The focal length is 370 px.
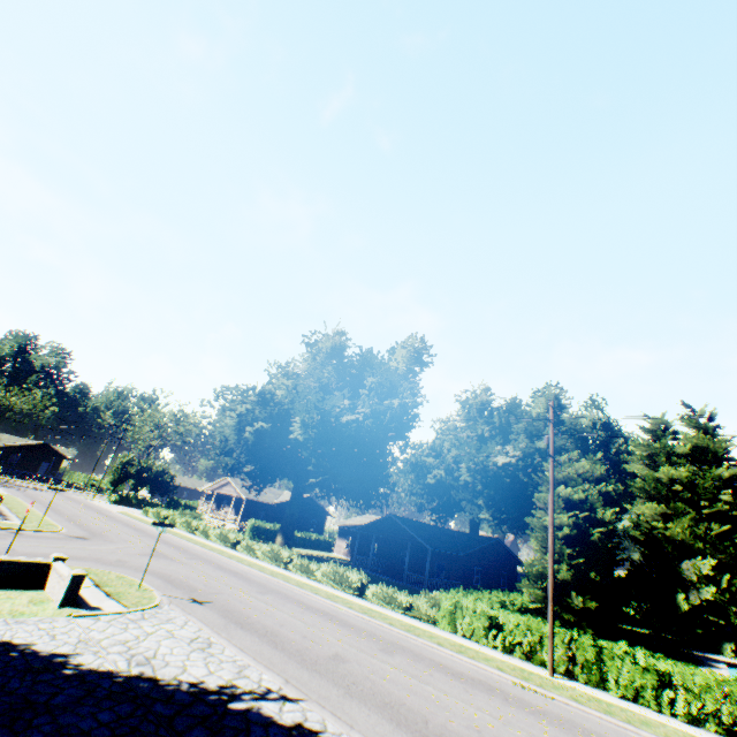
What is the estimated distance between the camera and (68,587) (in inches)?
453

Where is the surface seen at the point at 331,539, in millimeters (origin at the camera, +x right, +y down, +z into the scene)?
(-5303, 24233, 52219)

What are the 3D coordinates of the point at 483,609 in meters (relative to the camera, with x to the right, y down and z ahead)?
(5.69, 11.98, 18.30)

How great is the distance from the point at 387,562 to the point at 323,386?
21.9 m

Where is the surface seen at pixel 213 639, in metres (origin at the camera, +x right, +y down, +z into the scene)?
(-4.79, 8.38, 11.39)

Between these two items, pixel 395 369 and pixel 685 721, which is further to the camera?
pixel 395 369

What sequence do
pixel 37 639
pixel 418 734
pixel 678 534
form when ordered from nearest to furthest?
pixel 418 734, pixel 37 639, pixel 678 534

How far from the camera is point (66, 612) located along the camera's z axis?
36.3ft

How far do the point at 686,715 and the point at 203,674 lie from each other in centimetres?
1729

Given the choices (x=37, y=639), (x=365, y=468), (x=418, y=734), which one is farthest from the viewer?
(x=365, y=468)

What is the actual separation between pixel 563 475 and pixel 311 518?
3806 centimetres

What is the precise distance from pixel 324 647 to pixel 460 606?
31.4 ft

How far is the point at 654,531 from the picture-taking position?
3997cm

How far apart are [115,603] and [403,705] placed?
32.4ft

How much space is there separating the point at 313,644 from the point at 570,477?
88.4 feet

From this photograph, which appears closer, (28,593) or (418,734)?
(418,734)

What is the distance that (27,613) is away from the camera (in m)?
10.5

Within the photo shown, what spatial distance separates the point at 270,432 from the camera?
3347 centimetres

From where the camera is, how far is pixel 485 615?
18000 mm

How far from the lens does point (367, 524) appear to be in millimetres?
39094

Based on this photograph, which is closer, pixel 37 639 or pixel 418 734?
pixel 418 734

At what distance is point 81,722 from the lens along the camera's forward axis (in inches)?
256

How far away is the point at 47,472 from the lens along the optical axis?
69250 mm
